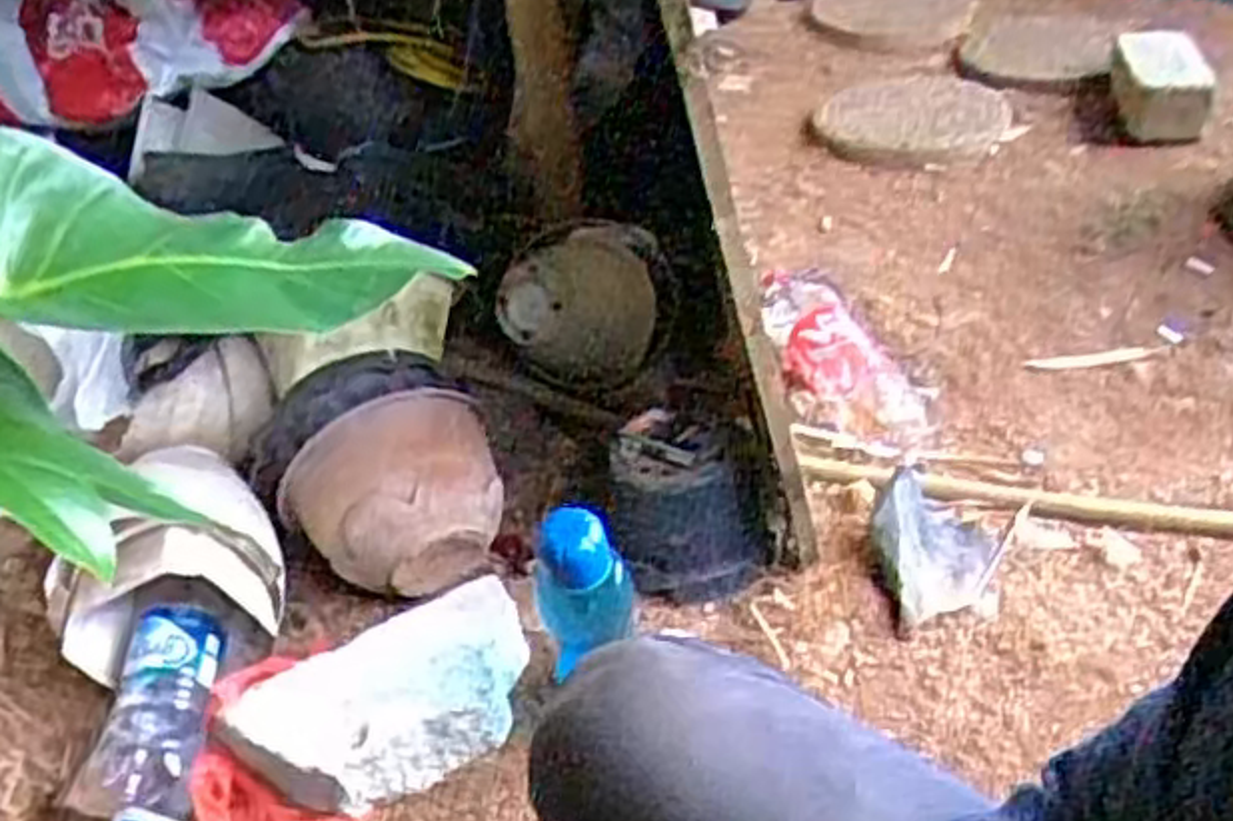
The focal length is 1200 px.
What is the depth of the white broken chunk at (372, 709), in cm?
103.7
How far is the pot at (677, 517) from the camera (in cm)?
113.2
